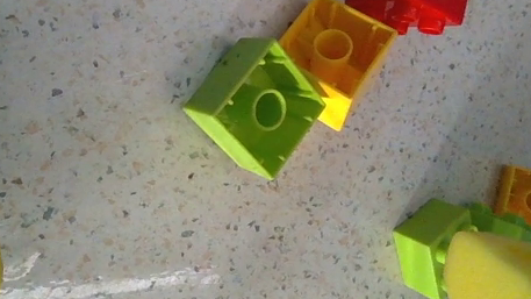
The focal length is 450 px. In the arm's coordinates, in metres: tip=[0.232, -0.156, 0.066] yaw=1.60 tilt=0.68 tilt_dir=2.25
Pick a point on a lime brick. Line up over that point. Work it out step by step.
Lime brick: at (257, 107)
Where the gripper would land: (124, 184)
Offset right in the picture ≈ 0.038 m
Offset up in the picture ≈ 0.023 m
Picture right, in the arm's axes = (cos(yaw), sin(yaw)) = (cos(1.60), sin(1.60)) = (-0.029, 1.000)
Picture up, in the arm's axes = (-sin(yaw), cos(yaw)) = (-1.000, -0.029)
Move = offset right × picture right + offset up × picture up = 0.038 × (-0.029, 1.000) + 0.023 × (-1.000, -0.029) = (-0.024, 0.037) m
Goal = tip + move = (0.232, -0.156) + (-0.024, 0.037) = (0.208, -0.119) m
Length of the move = √((-0.024)² + 0.037²) = 0.044 m
Lined up before moving (within 0.02 m)? 0.044 ≥ 0.02, so no
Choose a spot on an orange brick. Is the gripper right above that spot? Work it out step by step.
Orange brick: at (336, 52)
Where the gripper would land: (124, 184)
Offset right in the picture ≈ 0.070 m
Offset up in the picture ≈ 0.041 m
Picture right, in the arm's axes = (cos(yaw), sin(yaw)) = (cos(1.60), sin(1.60)) = (-0.029, 1.000)
Picture up, in the arm's axes = (-sin(yaw), cos(yaw)) = (-1.000, -0.029)
Move = offset right × picture right + offset up × picture up = 0.070 × (-0.029, 1.000) + 0.041 × (-1.000, -0.029) = (-0.043, 0.069) m
Goal = tip + move = (0.232, -0.156) + (-0.043, 0.069) = (0.189, -0.087) m
Length of the move = √((-0.043)² + 0.069²) = 0.081 m
Lined up (within 0.02 m)? 0.081 ≥ 0.02, so no
